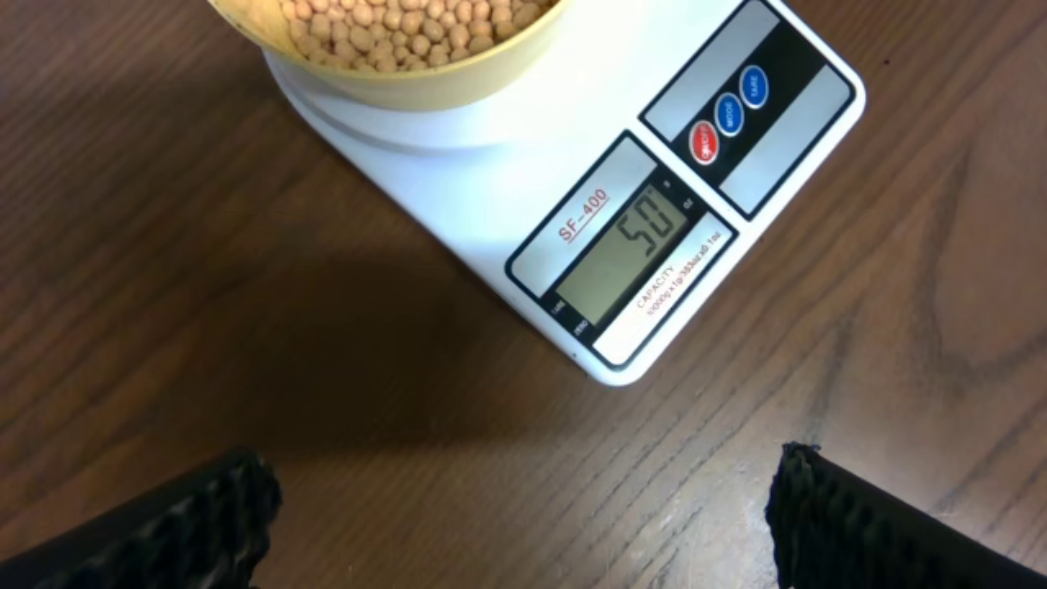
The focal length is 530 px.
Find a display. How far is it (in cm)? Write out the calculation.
Location: (624, 254)
Edges: (575, 307), (670, 203)
Apparent span = √((670 − 575)² + (307 − 203)²) = 141 px
Actual span ≈ 5.0 cm
Distance = focal length × actual span ÷ apparent span = 530 × 5.0 ÷ 141 = 18.8 cm
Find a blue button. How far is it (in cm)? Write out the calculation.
Location: (754, 84)
Edges: (754, 66), (754, 108)
Apparent span = 108 − 66 = 42 px
Actual span ≈ 1.6 cm
Distance = focal length × actual span ÷ apparent span = 530 × 1.6 ÷ 42 = 20.2 cm
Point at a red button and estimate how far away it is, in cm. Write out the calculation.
Location: (704, 133)
Edges: (705, 121), (705, 164)
Apparent span = 164 − 121 = 43 px
Actual span ≈ 1.5 cm
Distance = focal length × actual span ÷ apparent span = 530 × 1.5 ÷ 43 = 18.5 cm
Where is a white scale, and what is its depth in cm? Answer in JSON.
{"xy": [601, 182], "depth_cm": 18.2}
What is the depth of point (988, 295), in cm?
19.3
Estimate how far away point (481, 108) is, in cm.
17.6
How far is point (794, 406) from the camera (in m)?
0.187
